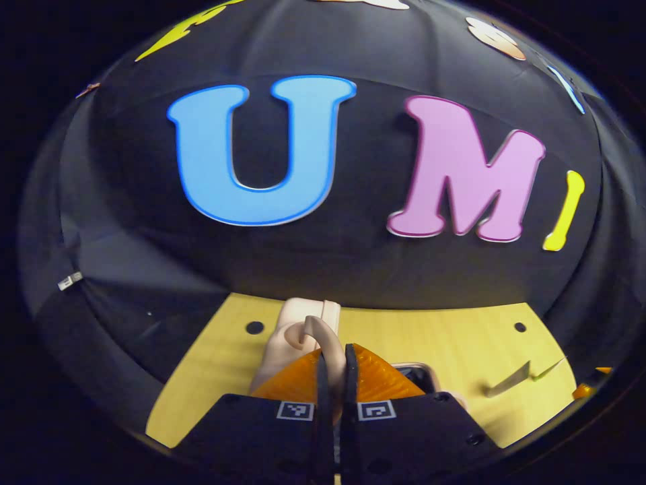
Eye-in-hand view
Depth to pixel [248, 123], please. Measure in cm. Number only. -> 29.0
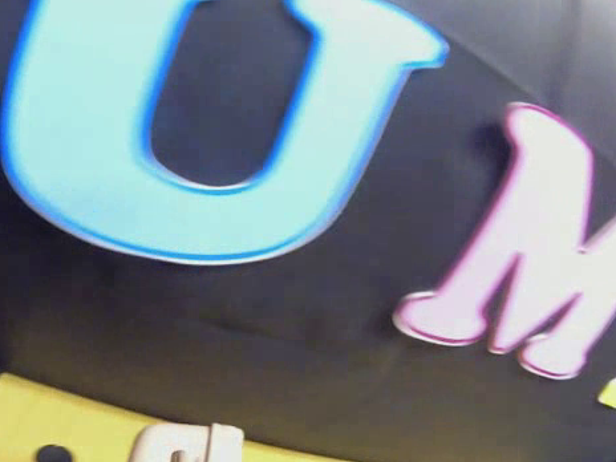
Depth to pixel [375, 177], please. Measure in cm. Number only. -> 34.8
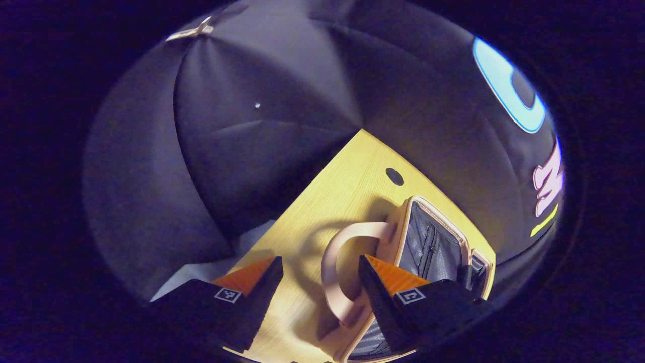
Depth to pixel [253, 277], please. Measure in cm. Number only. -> 8.8
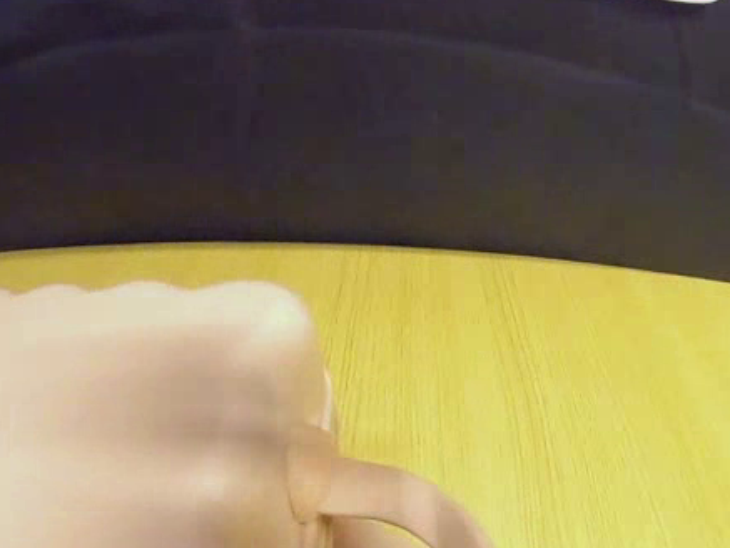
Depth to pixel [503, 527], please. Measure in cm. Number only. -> 26.1
